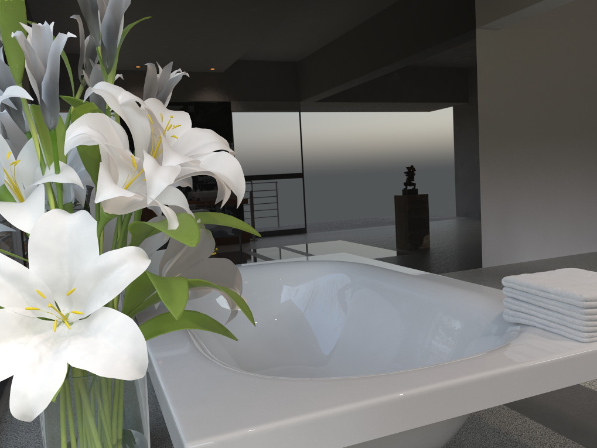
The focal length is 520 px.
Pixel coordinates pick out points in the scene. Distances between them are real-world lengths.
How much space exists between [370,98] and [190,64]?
159 centimetres

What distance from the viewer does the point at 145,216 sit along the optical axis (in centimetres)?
390

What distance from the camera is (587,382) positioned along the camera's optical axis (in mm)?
2320

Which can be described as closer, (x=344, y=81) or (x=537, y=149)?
(x=344, y=81)

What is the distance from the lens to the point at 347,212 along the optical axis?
4.55 meters

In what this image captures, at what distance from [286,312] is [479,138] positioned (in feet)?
10.3

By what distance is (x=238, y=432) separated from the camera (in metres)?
0.98

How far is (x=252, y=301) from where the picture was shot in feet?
9.21

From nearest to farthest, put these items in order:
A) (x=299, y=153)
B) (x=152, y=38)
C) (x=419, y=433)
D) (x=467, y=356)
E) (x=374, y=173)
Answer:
1. (x=467, y=356)
2. (x=419, y=433)
3. (x=152, y=38)
4. (x=299, y=153)
5. (x=374, y=173)

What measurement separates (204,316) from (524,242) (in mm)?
5219

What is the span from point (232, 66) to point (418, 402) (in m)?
3.46

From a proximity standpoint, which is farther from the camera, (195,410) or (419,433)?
(419,433)

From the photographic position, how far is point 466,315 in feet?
6.29

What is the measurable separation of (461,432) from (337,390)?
1.04 m

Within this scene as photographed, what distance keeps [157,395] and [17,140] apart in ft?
2.64

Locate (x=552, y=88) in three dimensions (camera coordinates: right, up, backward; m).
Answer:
(2.63, 1.40, -5.36)

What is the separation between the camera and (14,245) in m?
5.03

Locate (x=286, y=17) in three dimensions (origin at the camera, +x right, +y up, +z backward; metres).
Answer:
(-0.10, 1.69, -4.23)

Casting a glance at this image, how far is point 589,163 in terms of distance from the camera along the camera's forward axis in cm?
562

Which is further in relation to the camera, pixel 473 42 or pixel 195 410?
pixel 473 42

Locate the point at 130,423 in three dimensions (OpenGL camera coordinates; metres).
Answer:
(-0.22, -0.26, -0.69)

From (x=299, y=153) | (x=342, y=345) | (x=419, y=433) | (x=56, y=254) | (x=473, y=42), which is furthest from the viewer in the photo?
(x=473, y=42)

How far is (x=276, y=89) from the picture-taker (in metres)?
4.24
